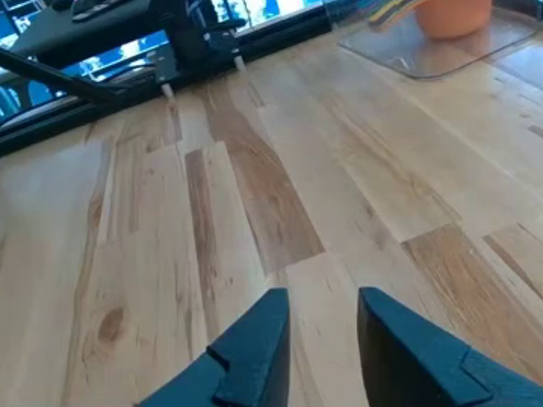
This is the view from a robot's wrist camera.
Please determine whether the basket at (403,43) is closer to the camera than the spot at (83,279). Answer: nope
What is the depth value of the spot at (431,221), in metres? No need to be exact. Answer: 0.32
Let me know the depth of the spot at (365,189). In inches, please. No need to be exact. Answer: 14
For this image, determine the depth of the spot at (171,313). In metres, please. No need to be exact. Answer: 0.32
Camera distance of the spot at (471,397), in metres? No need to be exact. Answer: 0.06
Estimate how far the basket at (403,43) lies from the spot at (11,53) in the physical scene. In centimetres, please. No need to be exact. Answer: 50
